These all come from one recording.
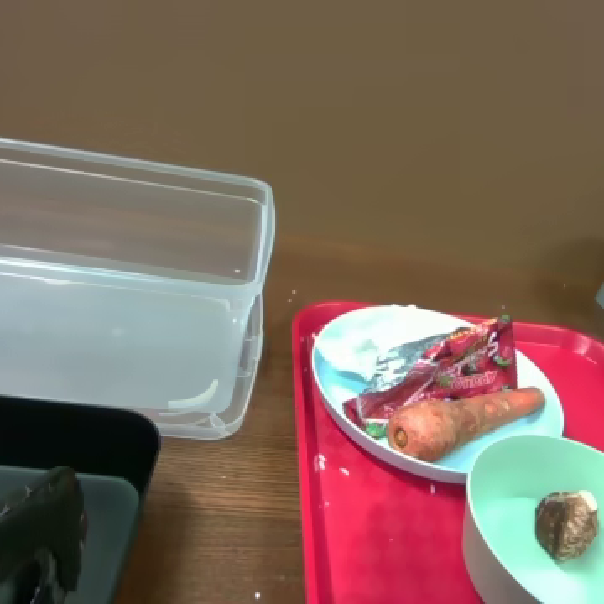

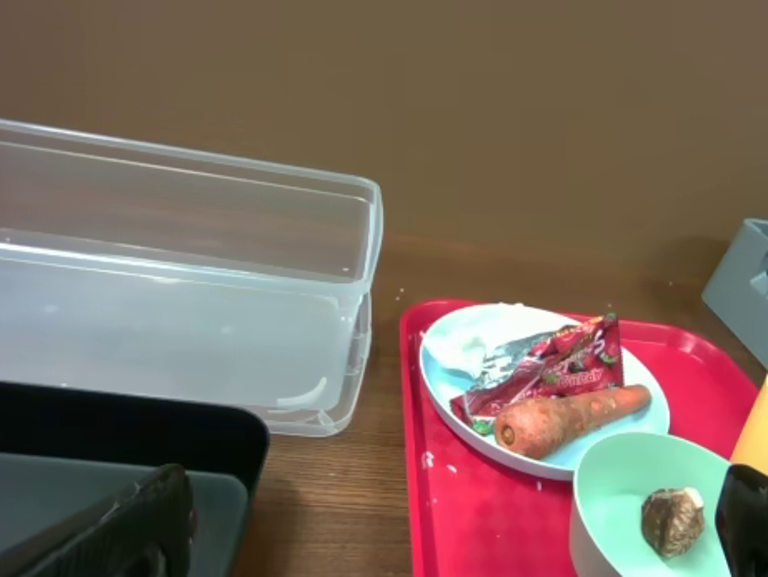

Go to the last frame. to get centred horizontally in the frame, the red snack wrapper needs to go left.
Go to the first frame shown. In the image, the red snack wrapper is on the right.
